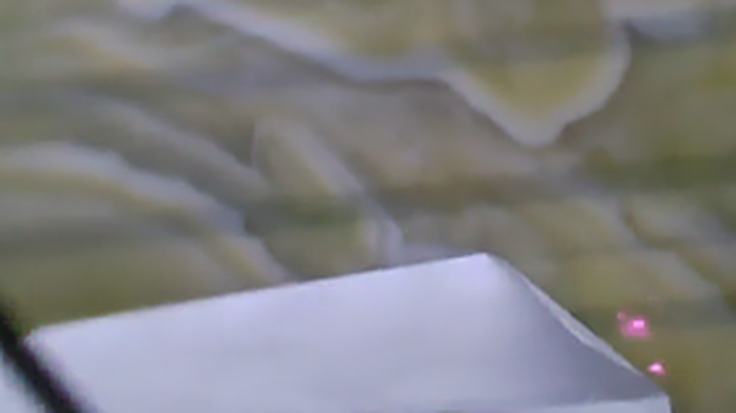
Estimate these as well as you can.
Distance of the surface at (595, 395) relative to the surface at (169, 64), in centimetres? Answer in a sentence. Going straight from the surface at (169, 64) to the surface at (595, 395) covers 15.0cm.
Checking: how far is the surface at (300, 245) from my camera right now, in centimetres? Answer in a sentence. Seen from the camera, the surface at (300, 245) lies at a depth of 33.4cm.
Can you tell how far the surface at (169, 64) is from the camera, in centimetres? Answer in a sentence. The distance from the camera to the surface at (169, 64) is 32.5cm.
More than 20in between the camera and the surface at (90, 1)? nope
